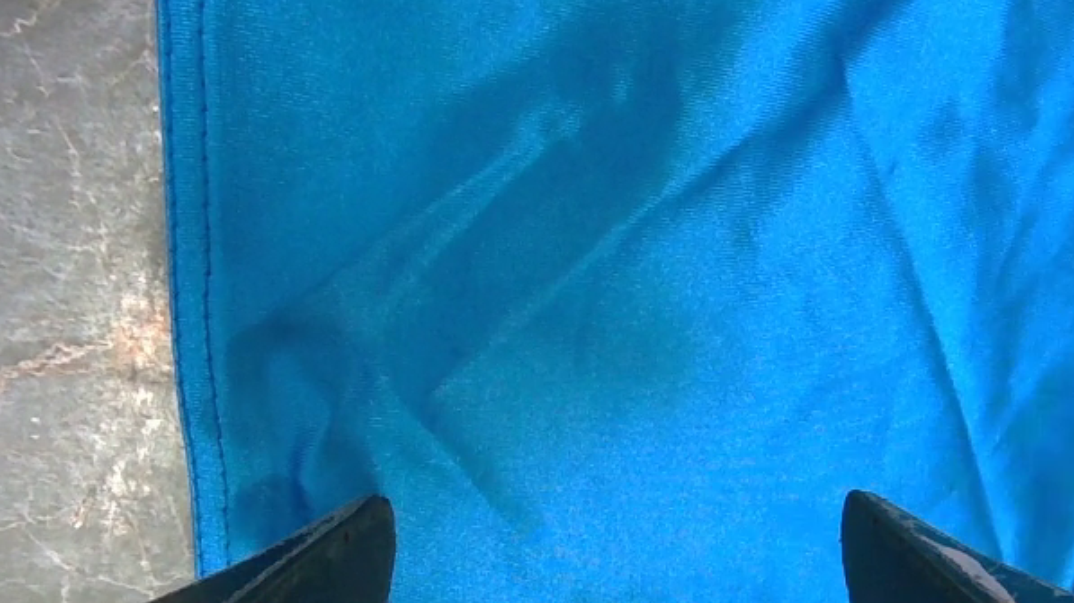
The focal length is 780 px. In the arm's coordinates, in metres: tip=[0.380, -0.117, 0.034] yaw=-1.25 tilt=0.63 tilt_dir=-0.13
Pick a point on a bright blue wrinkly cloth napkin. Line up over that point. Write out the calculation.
Bright blue wrinkly cloth napkin: at (661, 260)
Spot straight below the gripper: (582, 469)
Error right in the image ≈ 0.018 m
Error up in the image ≈ 0.045 m
Image right, in the arm's axes = (cos(yaw), sin(yaw)) = (cos(-1.25), sin(-1.25)) = (0.315, -0.949)
Image up, in the arm's axes = (-sin(yaw), cos(yaw)) = (0.949, 0.315)
Move = error right · image right + error up · image up = 0.018 · (0.315, -0.949) + 0.045 · (0.949, 0.315) = (0.048, -0.003) m
Goal = tip + move = (0.380, -0.117) + (0.048, -0.003) = (0.428, -0.120) m
Length of the move = √(0.048² + (-0.003)²) = 0.048 m
Lined up already (within 0.02 m)? 0.048 ≥ 0.02, so no
